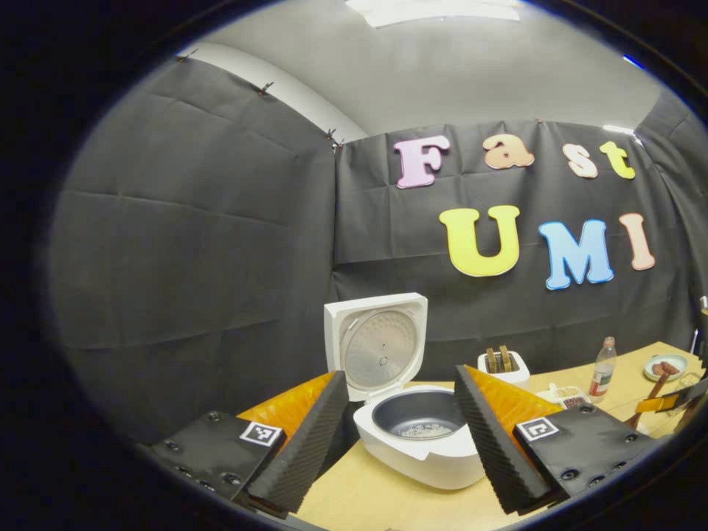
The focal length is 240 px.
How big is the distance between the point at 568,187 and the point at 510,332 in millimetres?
708

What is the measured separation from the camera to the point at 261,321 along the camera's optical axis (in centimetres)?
73.7

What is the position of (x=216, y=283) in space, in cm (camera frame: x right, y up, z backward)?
(-41.7, -5.9, -62.1)

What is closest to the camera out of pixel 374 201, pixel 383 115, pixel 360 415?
pixel 360 415

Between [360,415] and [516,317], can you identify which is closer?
[360,415]

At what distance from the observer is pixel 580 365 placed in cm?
50.0

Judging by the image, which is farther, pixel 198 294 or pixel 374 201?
pixel 374 201

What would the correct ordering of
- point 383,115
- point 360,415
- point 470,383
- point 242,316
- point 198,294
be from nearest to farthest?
point 470,383 → point 360,415 → point 198,294 → point 242,316 → point 383,115

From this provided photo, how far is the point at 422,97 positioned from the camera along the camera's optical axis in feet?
6.217

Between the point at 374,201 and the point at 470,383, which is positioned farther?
the point at 374,201

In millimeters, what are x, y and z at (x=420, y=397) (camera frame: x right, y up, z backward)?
(135, -337, -434)

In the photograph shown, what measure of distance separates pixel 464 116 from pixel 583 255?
2376 millimetres

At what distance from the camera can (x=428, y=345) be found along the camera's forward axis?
32.29 inches

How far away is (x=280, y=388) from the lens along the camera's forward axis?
71.8cm

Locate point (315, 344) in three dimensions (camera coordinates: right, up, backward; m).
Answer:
(-0.170, -0.368, -0.918)

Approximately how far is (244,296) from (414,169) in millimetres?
886

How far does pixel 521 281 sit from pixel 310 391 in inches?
33.01

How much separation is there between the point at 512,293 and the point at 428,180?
623 mm

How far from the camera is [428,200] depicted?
0.887 meters

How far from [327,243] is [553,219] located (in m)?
0.983

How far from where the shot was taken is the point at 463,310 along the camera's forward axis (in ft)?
2.541

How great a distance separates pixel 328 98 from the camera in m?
2.228

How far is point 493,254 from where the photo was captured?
29.27 inches
